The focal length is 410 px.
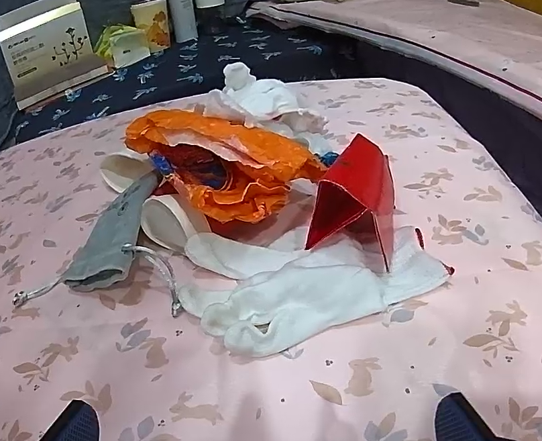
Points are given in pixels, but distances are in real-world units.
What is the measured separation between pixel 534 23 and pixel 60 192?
1.121m

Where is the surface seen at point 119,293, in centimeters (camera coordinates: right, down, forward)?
(-10.8, 5.0, 27.5)

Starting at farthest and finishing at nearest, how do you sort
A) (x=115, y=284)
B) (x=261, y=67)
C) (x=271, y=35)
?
(x=271, y=35), (x=261, y=67), (x=115, y=284)

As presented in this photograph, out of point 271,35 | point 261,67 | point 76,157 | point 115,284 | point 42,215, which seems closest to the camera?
point 115,284

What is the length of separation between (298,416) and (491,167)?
0.288 metres

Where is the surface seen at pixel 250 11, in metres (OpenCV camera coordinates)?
(-0.052, -0.575, 1.025)

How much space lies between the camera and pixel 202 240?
0.871 feet

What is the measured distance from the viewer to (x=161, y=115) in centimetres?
28.0

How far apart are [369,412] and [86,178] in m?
0.357

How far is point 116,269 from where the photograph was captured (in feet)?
0.845

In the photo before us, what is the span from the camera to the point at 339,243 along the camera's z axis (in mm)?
258

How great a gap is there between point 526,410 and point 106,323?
0.264 m

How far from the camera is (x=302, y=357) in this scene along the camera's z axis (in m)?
0.219

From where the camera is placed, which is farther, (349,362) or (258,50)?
(258,50)

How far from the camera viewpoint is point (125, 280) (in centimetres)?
28.4

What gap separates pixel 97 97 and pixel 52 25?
29.9 cm

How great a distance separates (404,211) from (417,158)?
0.085 m

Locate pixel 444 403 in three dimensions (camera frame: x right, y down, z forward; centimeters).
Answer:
(4.9, 5.0, 10.0)

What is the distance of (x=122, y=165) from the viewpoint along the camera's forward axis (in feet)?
1.167

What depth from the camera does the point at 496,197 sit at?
31.0cm

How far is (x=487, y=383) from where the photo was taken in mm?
191

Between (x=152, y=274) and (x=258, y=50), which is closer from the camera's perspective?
(x=152, y=274)

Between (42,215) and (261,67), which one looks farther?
(261,67)
